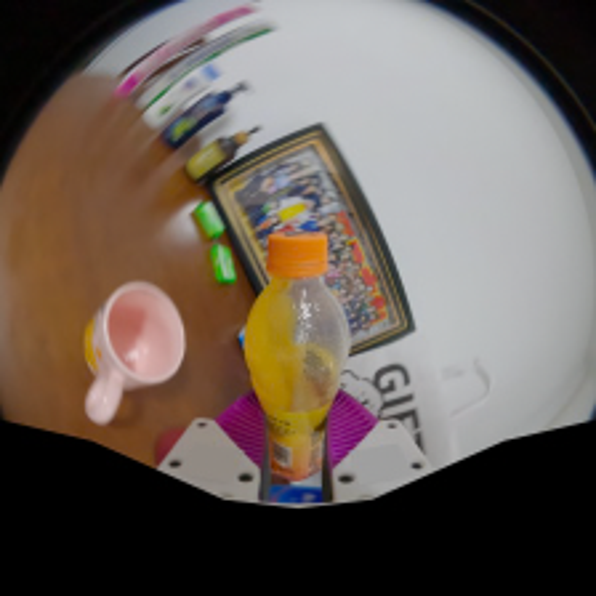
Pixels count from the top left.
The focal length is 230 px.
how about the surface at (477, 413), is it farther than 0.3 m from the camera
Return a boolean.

True

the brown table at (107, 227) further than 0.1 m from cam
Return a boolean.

True

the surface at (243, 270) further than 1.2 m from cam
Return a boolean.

False

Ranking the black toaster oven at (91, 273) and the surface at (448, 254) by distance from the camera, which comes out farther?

I don't see any black toaster oven in this image.

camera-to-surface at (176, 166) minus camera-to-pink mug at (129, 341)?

About 0.231 m.

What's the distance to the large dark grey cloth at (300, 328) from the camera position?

I can't see the large dark grey cloth here.

